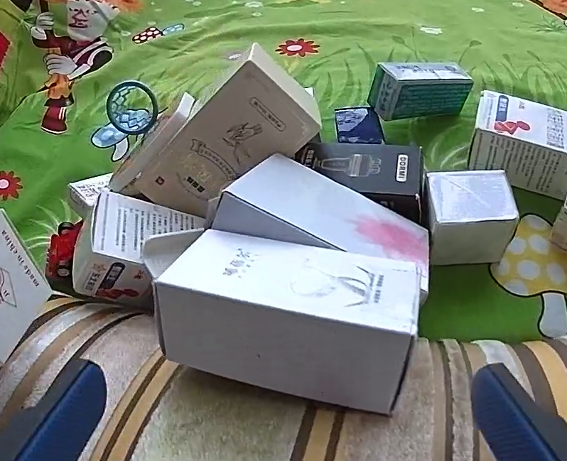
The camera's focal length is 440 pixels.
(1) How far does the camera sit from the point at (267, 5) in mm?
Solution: 448mm
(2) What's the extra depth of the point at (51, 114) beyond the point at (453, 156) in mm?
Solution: 101mm
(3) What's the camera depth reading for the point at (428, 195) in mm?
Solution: 209mm
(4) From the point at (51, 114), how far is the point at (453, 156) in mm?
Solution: 356mm
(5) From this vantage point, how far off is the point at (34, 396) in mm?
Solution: 145mm
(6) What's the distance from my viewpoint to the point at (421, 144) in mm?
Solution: 280mm
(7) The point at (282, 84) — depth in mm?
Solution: 210mm
